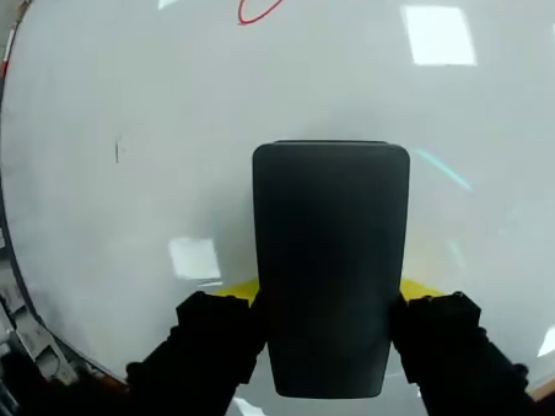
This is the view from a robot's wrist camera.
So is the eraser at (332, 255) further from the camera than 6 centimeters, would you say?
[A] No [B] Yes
[B]
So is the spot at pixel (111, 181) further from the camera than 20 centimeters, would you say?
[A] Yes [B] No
[B]
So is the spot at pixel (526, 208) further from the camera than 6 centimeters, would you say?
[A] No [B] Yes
[B]
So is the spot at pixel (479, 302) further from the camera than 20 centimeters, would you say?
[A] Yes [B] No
[B]
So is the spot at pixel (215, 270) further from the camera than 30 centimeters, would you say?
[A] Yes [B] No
[B]
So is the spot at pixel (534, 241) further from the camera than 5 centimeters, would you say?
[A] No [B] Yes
[B]
